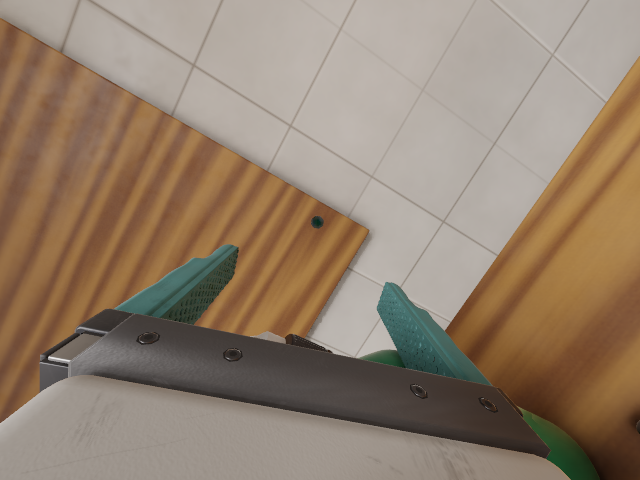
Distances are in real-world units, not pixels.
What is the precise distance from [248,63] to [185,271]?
19.31 inches

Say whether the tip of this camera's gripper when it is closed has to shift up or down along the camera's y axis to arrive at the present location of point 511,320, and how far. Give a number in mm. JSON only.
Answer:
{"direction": "down", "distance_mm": 47}

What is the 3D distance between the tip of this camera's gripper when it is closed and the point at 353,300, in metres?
0.430

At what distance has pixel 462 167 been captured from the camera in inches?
21.33

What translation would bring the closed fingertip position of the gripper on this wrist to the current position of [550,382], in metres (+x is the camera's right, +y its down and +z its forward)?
(0.181, 0.078, 0.001)

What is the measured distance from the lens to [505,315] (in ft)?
0.779

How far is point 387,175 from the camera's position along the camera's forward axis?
53.0 centimetres

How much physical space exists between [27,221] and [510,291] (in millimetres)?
775

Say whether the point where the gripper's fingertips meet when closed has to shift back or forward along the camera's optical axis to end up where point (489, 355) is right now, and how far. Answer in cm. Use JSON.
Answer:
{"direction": "forward", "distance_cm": 5.0}

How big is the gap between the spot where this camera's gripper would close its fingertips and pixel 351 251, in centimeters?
35.9

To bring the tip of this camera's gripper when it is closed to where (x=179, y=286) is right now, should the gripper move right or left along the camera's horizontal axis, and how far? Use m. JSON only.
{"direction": "left", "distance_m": 0.053}

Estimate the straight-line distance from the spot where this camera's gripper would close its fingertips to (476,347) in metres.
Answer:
0.195

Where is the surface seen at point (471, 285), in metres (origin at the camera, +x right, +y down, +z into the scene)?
(0.378, 0.114, 0.610)

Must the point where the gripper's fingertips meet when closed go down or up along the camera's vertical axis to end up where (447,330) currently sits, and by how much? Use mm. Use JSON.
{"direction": "down", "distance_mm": 78}

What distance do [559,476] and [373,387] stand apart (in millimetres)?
40

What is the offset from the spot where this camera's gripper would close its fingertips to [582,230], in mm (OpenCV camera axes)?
(237, -38, 31)

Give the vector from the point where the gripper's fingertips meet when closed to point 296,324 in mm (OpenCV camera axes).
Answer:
(-47, 164, 376)

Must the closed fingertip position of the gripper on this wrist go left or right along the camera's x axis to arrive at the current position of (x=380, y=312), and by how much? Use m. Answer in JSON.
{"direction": "right", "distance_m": 0.051}

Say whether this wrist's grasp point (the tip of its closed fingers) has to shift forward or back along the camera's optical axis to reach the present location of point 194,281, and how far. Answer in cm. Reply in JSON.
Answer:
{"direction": "back", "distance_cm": 7.0}

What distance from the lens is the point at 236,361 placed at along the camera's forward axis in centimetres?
6.0
